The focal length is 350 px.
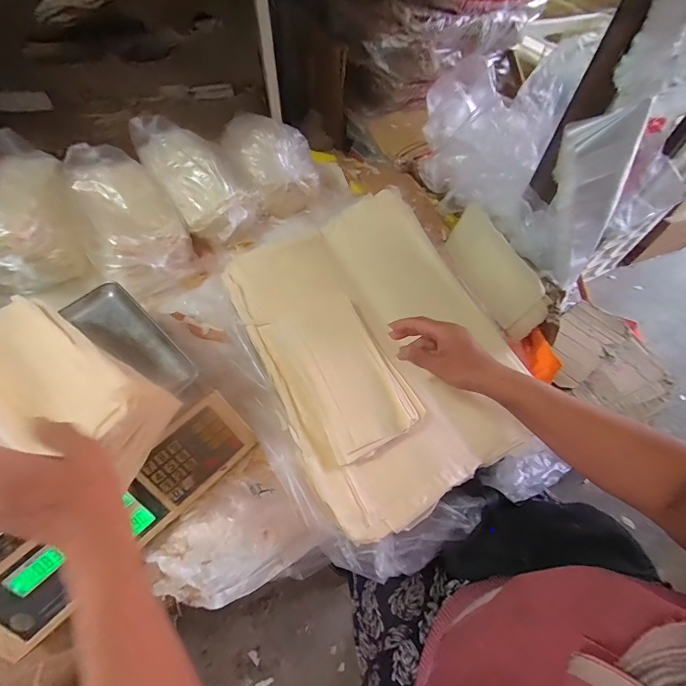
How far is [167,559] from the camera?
17.20 inches

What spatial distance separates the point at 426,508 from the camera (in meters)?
0.447

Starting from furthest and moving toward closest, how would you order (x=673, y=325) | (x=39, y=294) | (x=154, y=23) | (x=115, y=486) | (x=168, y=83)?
(x=673, y=325), (x=168, y=83), (x=154, y=23), (x=39, y=294), (x=115, y=486)

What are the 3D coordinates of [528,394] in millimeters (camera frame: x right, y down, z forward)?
(190, 53, 357)

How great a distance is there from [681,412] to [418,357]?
1172mm

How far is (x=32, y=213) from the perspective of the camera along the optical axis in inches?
23.95

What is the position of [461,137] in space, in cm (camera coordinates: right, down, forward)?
(23.1, -40.3, 67.8)

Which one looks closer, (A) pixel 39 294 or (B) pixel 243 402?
(B) pixel 243 402

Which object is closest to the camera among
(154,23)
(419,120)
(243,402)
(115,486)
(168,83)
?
(115,486)

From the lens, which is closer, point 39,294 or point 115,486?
point 115,486

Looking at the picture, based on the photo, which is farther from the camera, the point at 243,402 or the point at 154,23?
the point at 154,23

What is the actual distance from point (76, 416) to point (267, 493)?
24.0 cm

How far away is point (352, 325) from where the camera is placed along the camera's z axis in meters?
0.554

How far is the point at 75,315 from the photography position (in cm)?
49.0

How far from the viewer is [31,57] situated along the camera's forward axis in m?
0.949

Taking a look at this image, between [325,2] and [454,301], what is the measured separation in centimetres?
90.8

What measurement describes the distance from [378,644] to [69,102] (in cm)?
152.7

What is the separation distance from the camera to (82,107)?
1058 mm

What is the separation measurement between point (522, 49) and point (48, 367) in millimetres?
1313

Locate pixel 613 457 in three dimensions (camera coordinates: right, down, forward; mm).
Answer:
(265, 112, 340)

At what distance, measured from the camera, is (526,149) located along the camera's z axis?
0.600 m

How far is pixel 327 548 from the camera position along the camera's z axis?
1.419 feet

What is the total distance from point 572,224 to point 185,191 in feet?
2.142
